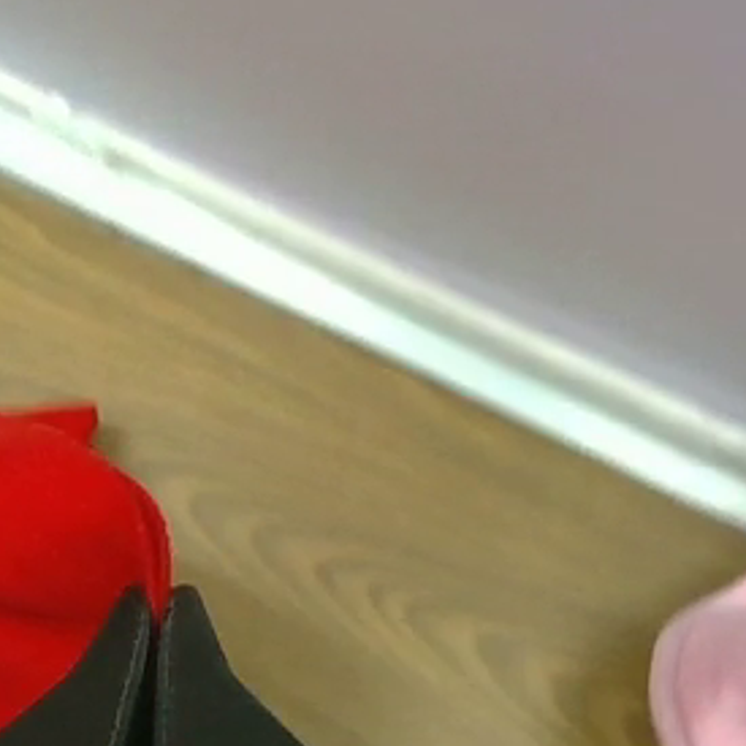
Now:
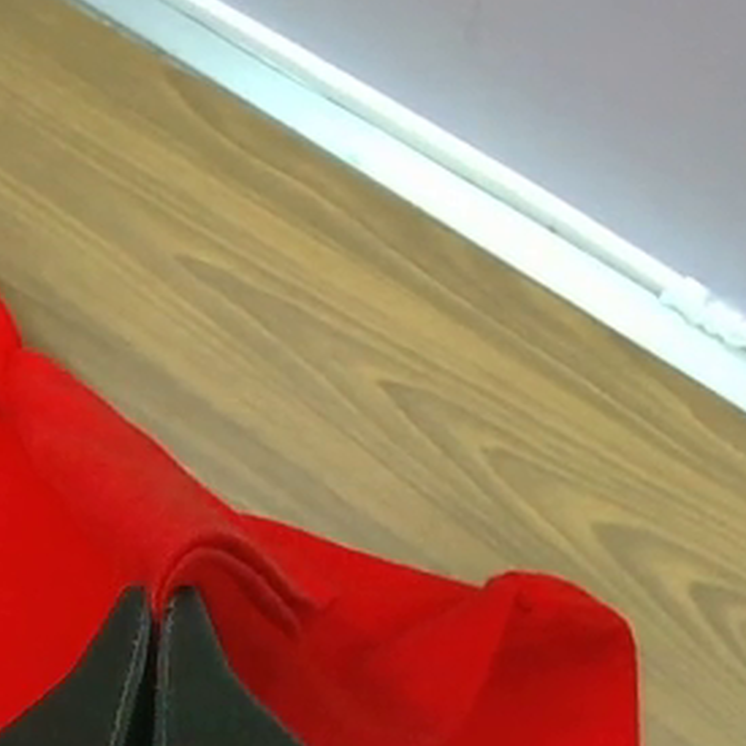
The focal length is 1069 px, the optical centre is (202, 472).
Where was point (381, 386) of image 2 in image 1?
out of view
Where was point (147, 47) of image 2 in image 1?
out of view
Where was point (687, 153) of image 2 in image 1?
out of view
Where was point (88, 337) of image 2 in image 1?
out of view
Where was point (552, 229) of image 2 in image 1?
out of view
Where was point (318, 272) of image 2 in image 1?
out of view
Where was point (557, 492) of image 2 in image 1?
out of view
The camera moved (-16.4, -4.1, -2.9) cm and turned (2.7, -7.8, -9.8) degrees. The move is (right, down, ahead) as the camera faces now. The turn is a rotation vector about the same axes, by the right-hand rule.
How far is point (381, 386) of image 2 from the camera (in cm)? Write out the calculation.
Same point in image 1: out of view, so can't triangulate
Depth ≈ 39.4 cm
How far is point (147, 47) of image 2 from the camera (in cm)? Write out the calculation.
Same point in image 1: out of view, so can't triangulate
Depth ≈ 47.2 cm
